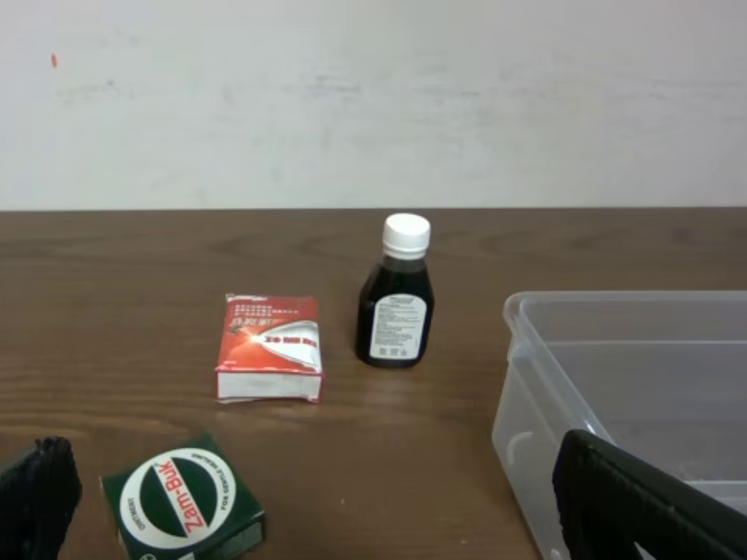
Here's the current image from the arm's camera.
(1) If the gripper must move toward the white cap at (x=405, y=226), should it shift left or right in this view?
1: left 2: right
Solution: 2
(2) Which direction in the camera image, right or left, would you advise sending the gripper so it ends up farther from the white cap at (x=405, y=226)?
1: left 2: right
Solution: 1
